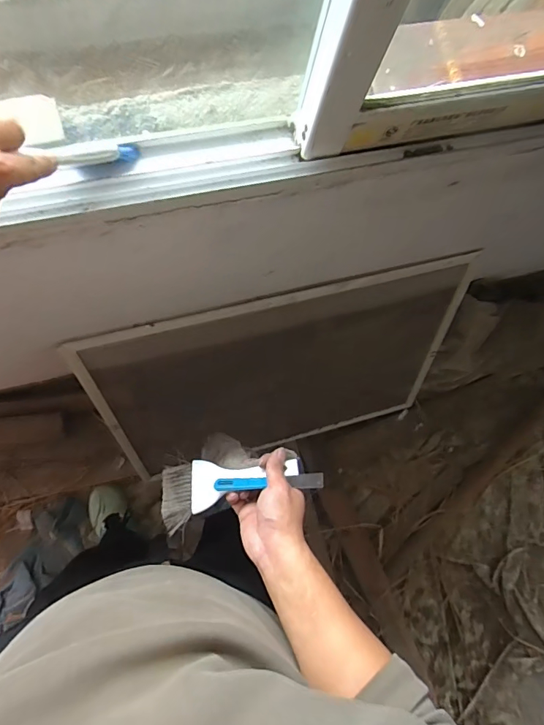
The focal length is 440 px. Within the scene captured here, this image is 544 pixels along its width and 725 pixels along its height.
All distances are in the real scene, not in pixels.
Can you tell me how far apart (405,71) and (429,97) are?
11.0 cm

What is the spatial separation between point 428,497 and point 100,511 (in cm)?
99.1

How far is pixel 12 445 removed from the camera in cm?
124.5

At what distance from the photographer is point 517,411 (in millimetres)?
1379

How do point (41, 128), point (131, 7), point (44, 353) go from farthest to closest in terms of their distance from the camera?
point (131, 7)
point (44, 353)
point (41, 128)

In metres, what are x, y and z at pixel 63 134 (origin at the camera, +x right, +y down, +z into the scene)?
(-0.201, -0.220, 0.420)

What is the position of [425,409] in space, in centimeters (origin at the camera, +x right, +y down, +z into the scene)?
(49.6, 15.3, 141.5)

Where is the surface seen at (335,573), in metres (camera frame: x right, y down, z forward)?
(0.186, 0.613, 1.269)

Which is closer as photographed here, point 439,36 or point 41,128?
point 41,128

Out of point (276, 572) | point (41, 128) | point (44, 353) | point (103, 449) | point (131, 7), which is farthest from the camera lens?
point (131, 7)

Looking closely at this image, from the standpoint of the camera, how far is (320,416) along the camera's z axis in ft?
4.417

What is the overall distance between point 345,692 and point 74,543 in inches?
42.55

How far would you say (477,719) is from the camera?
1311 mm

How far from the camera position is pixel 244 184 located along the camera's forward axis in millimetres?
436

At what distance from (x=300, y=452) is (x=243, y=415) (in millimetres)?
217

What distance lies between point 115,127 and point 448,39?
38.7 centimetres

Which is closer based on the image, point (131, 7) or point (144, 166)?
point (144, 166)

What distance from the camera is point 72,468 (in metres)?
1.262

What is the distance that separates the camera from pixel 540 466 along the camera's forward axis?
1393 millimetres

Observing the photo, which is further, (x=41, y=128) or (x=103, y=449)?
(x=103, y=449)

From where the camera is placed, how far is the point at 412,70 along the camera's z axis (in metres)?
0.487

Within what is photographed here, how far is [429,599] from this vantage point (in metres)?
1.353

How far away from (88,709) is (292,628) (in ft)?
0.791
